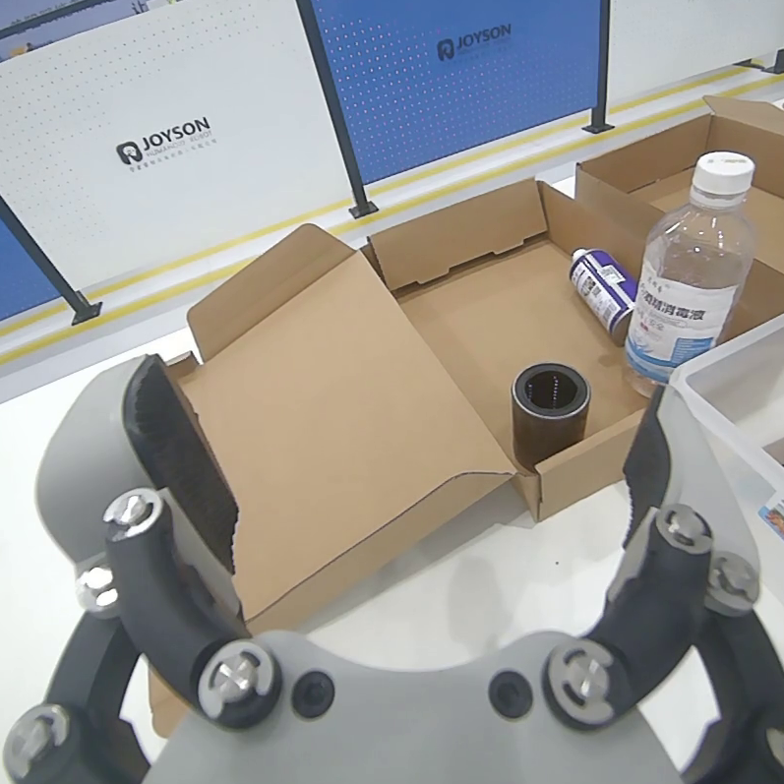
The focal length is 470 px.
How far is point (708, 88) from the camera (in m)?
2.750
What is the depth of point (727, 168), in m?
0.256
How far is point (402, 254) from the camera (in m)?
0.506
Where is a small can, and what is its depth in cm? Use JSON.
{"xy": [599, 285], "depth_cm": 42.1}
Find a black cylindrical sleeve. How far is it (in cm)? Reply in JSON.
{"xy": [549, 410], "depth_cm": 29.9}
